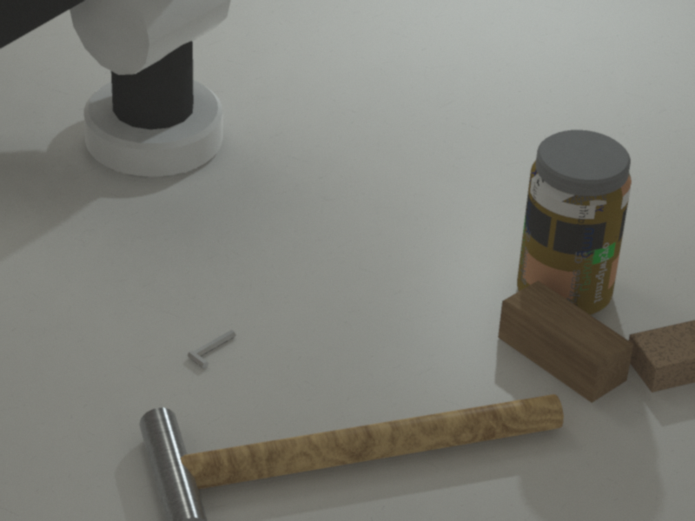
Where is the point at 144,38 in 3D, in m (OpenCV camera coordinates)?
(-0.162, -0.177, 1.468)

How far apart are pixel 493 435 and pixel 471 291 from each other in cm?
17.9

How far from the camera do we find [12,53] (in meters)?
1.709

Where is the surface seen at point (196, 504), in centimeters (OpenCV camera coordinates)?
(-10.0, 16.3, 122.5)

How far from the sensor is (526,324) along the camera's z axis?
4.520ft

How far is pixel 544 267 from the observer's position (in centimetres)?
140.7

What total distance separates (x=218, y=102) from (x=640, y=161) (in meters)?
0.372

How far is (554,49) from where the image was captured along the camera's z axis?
1.755m

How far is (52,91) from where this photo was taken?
1660 mm

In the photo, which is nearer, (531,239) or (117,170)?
(531,239)

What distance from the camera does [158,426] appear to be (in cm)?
128.1

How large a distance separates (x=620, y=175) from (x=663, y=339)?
0.128 meters

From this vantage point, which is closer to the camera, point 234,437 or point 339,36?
point 234,437

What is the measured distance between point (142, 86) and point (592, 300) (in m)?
0.415

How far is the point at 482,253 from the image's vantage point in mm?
1497

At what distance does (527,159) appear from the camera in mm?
1606

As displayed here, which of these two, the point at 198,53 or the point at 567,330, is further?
the point at 198,53
